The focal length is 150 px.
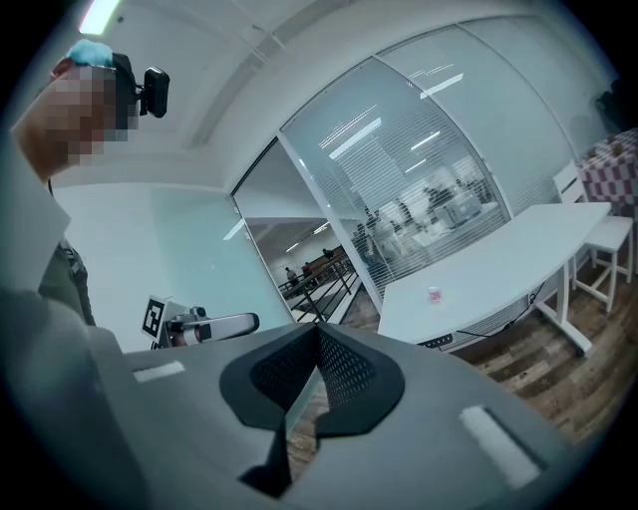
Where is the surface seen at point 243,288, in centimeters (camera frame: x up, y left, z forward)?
(-35.4, 70.3, 124.8)

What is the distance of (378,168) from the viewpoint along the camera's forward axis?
2.913ft

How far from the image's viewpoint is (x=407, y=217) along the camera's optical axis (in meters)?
0.872

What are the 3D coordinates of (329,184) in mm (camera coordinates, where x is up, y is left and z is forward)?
(475, -60, 1049)

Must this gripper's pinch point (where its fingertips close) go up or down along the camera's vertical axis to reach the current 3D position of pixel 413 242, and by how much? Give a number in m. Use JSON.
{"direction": "up", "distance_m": 0.097}

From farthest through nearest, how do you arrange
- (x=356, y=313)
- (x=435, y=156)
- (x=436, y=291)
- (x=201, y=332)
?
(x=356, y=313)
(x=435, y=156)
(x=436, y=291)
(x=201, y=332)

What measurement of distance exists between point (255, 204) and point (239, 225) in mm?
462

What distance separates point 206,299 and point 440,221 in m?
1.725

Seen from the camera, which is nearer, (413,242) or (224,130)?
(413,242)

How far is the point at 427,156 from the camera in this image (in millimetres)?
731

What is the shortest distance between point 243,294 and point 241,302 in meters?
0.075

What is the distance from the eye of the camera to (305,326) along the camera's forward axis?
10.1cm

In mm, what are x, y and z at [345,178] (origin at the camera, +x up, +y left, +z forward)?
(498, -170, 992)

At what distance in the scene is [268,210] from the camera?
1969 mm

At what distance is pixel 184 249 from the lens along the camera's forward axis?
3.151 feet

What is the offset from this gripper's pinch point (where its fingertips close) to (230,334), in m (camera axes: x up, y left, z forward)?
(-0.065, 0.118, 0.066)

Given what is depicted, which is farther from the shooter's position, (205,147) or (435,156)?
(205,147)

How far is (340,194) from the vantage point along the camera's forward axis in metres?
1.031

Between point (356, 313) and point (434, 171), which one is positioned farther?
point (356, 313)

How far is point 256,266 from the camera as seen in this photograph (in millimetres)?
1447

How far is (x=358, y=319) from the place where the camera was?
7.461 ft

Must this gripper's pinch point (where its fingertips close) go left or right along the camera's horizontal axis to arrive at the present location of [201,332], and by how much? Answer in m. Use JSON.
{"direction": "left", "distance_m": 0.159}

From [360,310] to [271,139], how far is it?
2.759 metres

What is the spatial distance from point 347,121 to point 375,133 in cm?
23.8

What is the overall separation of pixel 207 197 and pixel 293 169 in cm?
96.3

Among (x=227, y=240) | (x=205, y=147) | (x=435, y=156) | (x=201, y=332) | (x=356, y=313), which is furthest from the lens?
(x=356, y=313)

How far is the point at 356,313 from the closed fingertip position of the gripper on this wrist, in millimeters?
2694
